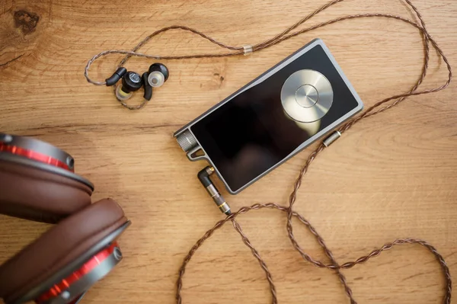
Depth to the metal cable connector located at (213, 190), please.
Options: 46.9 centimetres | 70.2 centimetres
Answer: 46.9 centimetres
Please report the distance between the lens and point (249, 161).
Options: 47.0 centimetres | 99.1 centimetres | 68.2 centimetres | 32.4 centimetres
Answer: 47.0 centimetres
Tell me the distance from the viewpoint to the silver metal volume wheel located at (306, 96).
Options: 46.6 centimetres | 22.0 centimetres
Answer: 46.6 centimetres
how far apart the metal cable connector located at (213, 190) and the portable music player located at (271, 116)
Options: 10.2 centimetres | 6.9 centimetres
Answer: 6.9 centimetres
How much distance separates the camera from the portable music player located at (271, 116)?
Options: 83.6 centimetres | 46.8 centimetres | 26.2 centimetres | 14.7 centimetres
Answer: 46.8 centimetres
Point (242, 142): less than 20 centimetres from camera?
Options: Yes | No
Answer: No
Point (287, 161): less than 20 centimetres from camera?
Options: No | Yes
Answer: No
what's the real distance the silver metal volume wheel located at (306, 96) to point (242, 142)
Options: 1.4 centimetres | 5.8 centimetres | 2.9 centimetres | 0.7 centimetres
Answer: 5.8 centimetres
